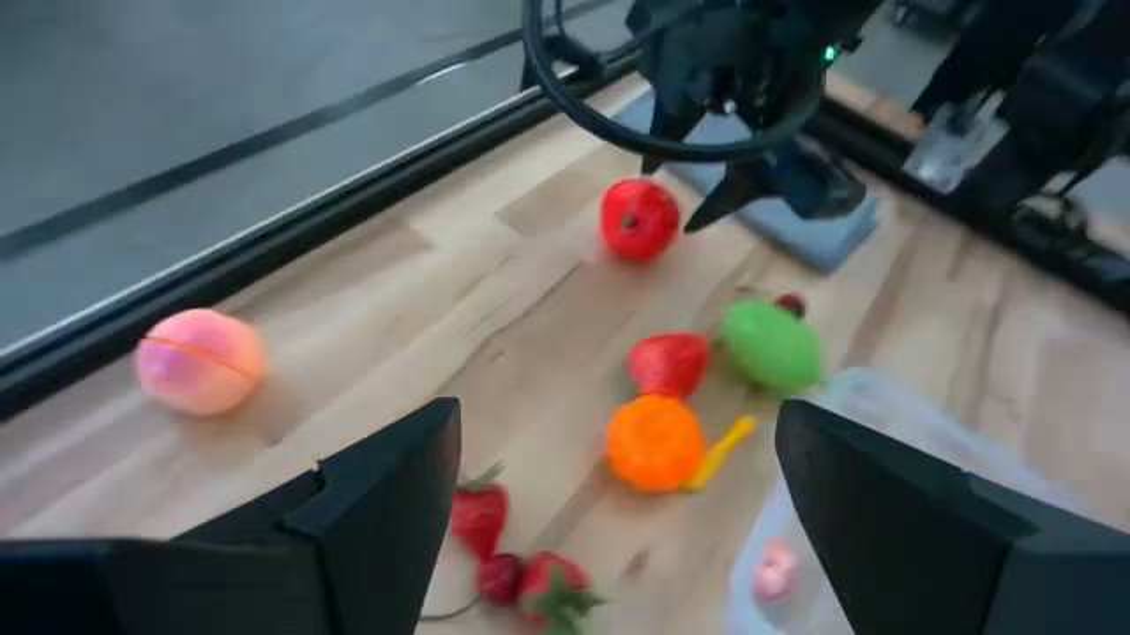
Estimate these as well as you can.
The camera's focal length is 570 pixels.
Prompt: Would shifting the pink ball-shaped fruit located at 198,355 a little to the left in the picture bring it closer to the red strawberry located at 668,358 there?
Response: no

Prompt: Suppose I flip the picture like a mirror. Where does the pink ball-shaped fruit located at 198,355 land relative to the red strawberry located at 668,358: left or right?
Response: right

